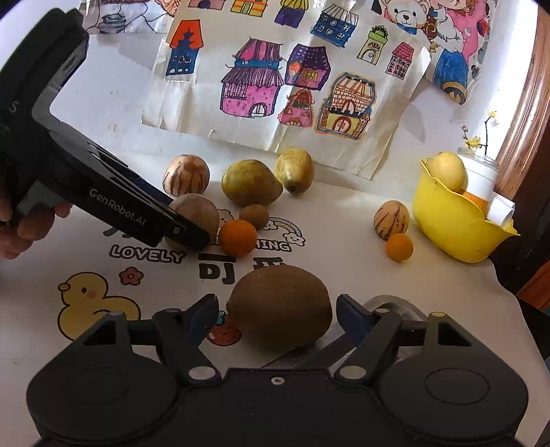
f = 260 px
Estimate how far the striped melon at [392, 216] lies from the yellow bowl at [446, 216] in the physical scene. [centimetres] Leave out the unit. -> 9.1
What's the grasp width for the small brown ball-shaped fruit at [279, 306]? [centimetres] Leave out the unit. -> 5.6
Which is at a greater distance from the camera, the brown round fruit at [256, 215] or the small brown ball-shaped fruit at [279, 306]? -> brown round fruit
